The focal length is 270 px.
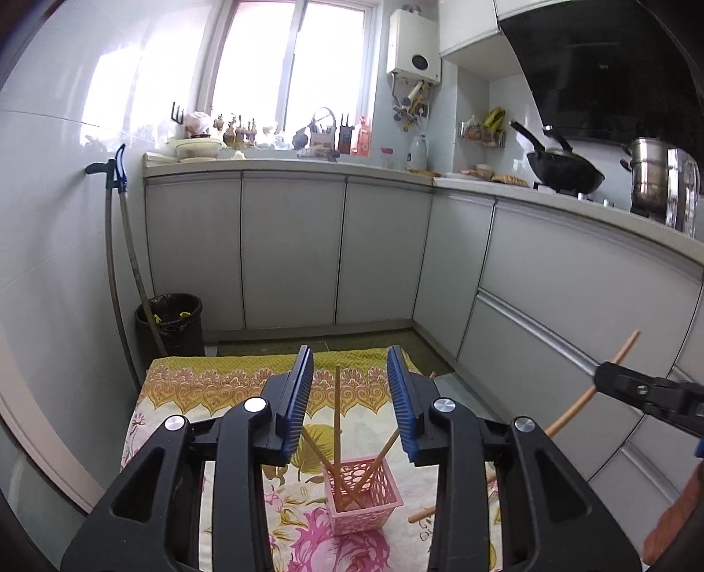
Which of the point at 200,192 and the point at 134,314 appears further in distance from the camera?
the point at 200,192

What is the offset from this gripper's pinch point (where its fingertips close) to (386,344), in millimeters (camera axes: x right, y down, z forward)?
(165, 235, 1140)

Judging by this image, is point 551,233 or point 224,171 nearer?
point 551,233

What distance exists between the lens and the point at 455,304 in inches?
40.80

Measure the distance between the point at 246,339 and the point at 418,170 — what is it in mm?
1298

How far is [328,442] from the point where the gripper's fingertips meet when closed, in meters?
0.349

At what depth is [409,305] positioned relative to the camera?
1.336 m

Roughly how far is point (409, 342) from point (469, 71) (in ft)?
5.470

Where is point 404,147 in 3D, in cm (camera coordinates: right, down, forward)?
(32.8, -87.5, 151.6)

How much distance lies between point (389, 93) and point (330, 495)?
185.3 cm

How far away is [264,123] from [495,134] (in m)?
1.358

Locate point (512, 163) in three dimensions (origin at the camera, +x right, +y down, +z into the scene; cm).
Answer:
(91.2, -70.8, 122.6)

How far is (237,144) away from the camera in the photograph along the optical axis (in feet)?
4.230

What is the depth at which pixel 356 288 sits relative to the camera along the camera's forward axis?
3.938 ft

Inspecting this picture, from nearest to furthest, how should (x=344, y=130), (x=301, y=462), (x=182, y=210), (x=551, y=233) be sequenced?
1. (x=301, y=462)
2. (x=551, y=233)
3. (x=182, y=210)
4. (x=344, y=130)

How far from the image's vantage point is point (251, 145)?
133.2 centimetres

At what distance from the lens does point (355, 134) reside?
1475mm

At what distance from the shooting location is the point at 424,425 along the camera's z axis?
0.073 meters

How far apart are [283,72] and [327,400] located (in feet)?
5.918

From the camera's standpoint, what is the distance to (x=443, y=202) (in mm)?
1069

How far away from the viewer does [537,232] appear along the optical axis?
2.107ft

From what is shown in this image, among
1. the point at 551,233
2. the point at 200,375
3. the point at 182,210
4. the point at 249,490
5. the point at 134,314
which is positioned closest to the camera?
the point at 249,490

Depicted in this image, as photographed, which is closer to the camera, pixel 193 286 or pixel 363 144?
pixel 193 286

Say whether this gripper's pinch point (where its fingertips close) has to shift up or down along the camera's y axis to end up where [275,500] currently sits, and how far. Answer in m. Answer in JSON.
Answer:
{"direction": "down", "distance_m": 0.263}

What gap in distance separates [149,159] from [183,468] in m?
1.110

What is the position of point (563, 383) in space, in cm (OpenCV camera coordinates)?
(58.6, 26.5, 54.7)

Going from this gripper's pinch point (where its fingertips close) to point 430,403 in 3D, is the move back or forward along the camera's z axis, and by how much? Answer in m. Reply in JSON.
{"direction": "back", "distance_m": 0.049}
